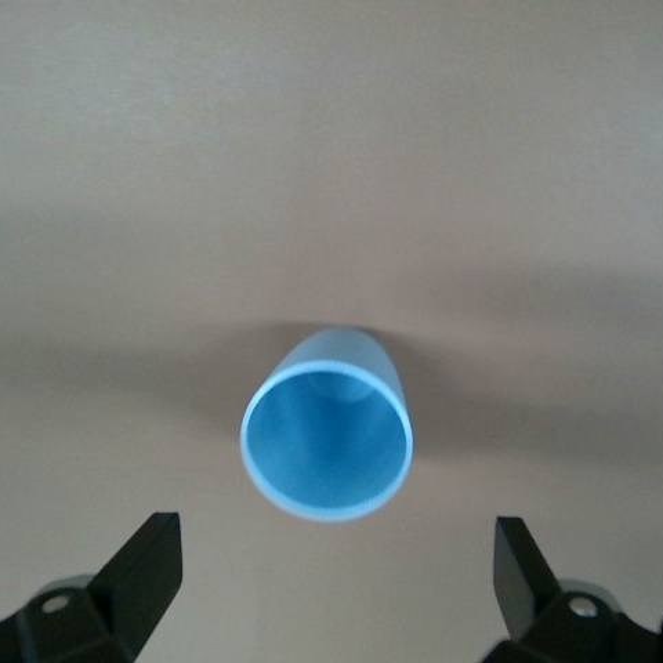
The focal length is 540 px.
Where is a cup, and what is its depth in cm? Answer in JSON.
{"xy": [351, 459], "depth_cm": 29.6}
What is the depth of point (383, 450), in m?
0.287
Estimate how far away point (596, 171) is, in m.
0.299
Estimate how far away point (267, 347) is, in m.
0.334
